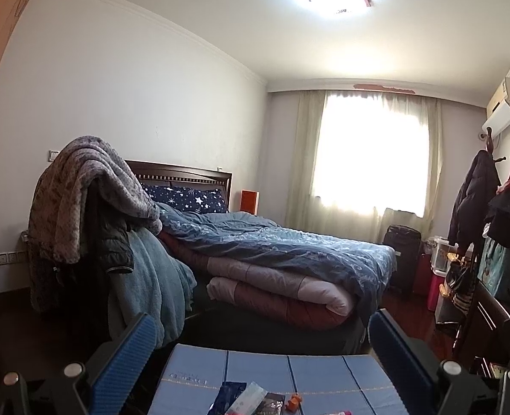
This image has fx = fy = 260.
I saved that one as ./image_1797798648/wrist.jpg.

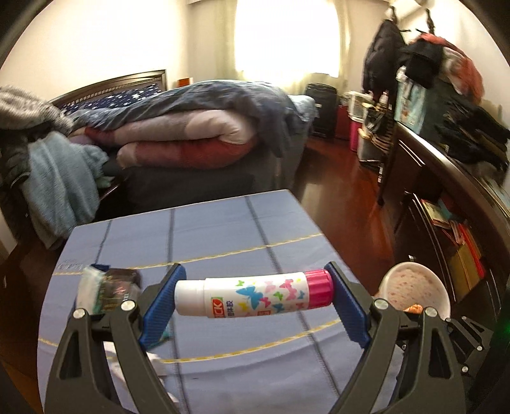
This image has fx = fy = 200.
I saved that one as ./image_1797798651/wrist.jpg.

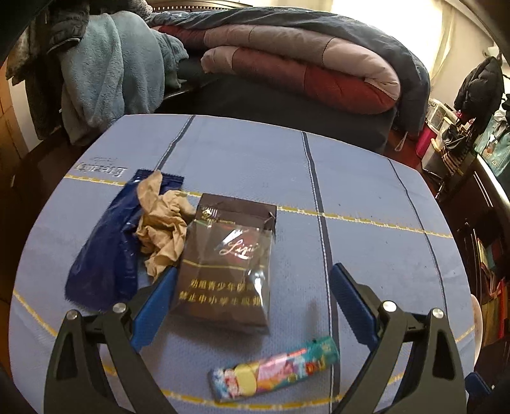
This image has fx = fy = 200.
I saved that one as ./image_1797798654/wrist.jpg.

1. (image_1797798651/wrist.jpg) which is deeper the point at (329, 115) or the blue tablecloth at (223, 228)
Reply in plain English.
My answer is the point at (329, 115).
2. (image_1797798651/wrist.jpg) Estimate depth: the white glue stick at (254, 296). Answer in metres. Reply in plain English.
0.09 metres.
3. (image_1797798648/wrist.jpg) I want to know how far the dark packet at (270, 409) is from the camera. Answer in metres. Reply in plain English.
0.39 metres.
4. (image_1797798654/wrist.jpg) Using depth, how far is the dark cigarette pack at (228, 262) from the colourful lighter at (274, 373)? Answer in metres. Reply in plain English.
Best guess: 0.07 metres.
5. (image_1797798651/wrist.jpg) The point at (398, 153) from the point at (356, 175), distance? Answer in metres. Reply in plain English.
Just about 0.68 metres.
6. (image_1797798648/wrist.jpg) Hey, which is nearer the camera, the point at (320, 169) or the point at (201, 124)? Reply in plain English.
I'd say the point at (201, 124).
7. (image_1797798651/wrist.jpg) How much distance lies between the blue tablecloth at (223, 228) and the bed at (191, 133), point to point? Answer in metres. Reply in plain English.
Roughly 0.29 metres in a straight line.
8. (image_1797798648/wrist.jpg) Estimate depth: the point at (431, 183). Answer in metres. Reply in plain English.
Approximately 2.66 metres.
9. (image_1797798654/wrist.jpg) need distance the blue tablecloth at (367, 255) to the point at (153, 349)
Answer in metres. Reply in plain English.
About 0.18 metres, straight-line.
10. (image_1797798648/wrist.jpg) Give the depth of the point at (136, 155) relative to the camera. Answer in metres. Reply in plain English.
It's roughly 2.20 metres from the lens.
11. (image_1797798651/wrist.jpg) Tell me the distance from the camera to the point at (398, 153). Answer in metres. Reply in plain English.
That's 0.94 metres.
